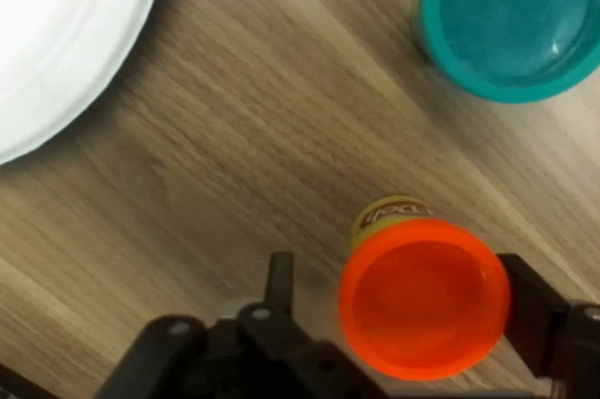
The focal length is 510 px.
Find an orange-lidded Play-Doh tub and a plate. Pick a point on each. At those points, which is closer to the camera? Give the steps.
Orange-lidded Play-Doh tub: pixel (423, 283), depth: about 14.8 cm
Plate: pixel (32, 22), depth: about 17.8 cm
Compare the depths: 14.8 < 17.8
Closer: orange-lidded Play-Doh tub
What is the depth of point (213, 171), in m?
0.196
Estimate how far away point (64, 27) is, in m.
0.171
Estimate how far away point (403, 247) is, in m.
0.143
